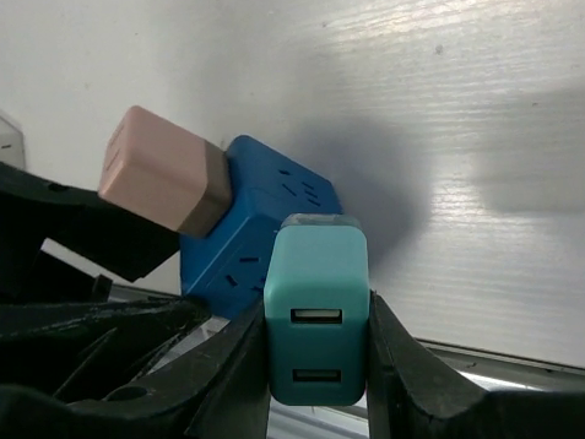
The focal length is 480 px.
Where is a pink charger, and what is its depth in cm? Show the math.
Position in the image: (164, 174)
Opposite edges: (108, 146), (229, 206)
Size in the image = √((229 - 108)² + (206 - 146)²) = 135 px
Actual size ≈ 5.0 cm
Depth = focal length × actual size / size in the image = 480 × 5.0 / 135 = 17.8 cm
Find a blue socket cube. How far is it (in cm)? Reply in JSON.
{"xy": [225, 264], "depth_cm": 19.3}
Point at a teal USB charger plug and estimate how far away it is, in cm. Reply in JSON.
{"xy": [318, 291], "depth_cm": 11.8}
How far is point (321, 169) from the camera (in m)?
0.254
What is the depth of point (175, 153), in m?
0.182
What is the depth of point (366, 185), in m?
0.241
